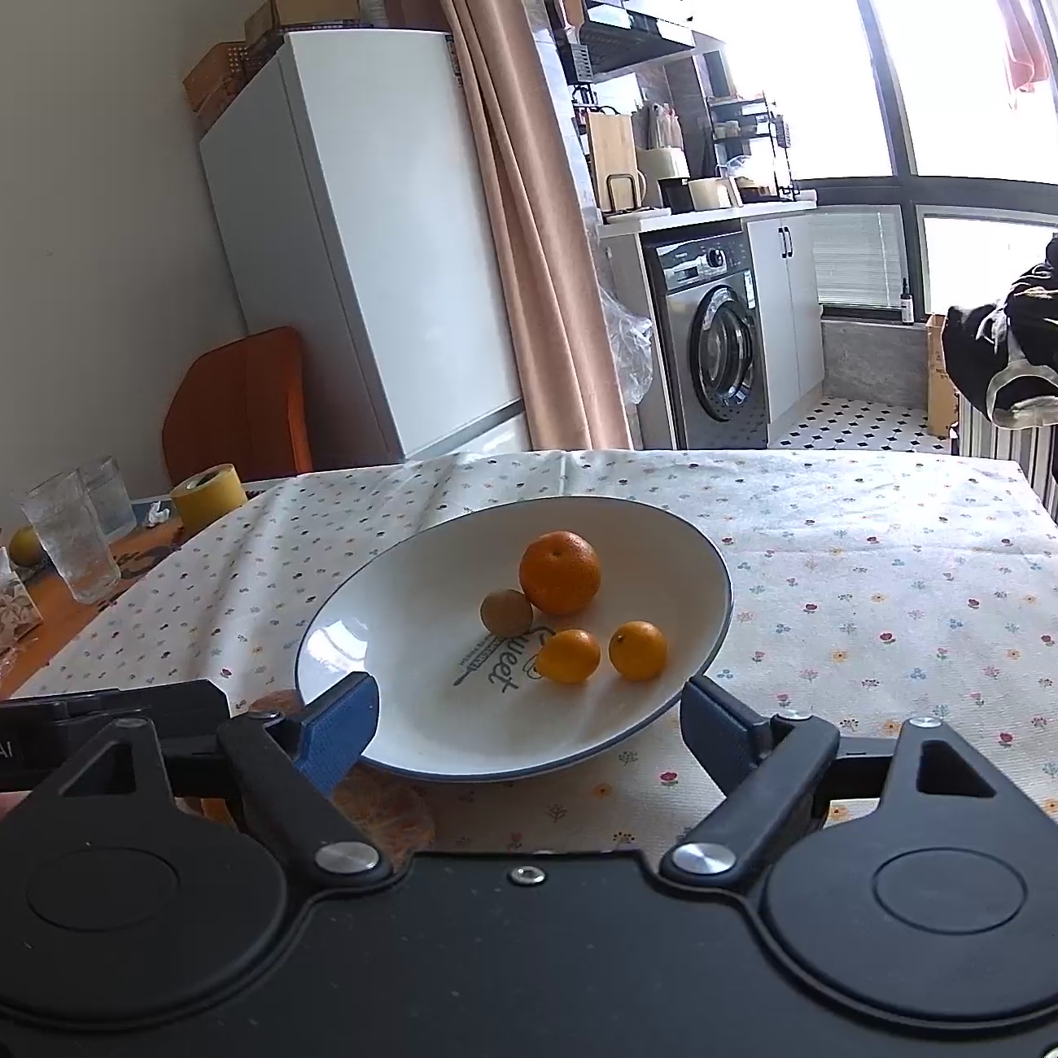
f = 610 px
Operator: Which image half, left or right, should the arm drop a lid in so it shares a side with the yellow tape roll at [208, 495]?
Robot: left
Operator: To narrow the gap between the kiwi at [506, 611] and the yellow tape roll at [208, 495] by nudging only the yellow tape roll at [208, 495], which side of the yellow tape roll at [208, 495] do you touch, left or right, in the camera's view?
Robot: left
